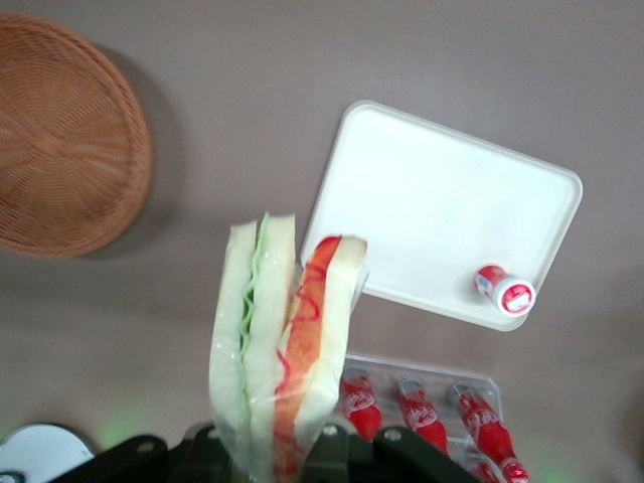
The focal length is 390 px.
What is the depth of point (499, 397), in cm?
66.8
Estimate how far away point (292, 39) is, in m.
0.514
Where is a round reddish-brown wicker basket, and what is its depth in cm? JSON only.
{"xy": [74, 136], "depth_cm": 51.9}
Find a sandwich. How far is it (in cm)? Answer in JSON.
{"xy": [280, 332], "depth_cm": 13.3}
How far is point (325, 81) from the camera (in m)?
0.529
